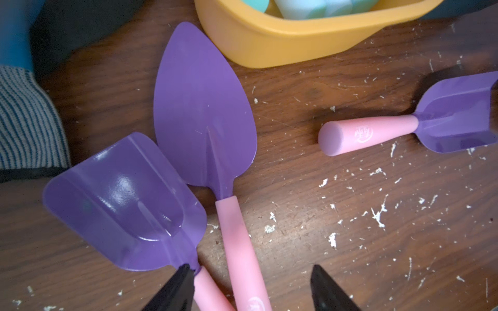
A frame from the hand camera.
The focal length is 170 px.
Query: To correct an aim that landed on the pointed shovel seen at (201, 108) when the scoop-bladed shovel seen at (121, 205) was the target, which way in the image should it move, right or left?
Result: left
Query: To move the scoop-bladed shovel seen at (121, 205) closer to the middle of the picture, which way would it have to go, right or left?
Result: right
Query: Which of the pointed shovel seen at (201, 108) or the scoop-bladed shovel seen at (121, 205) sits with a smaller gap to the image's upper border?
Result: the pointed shovel
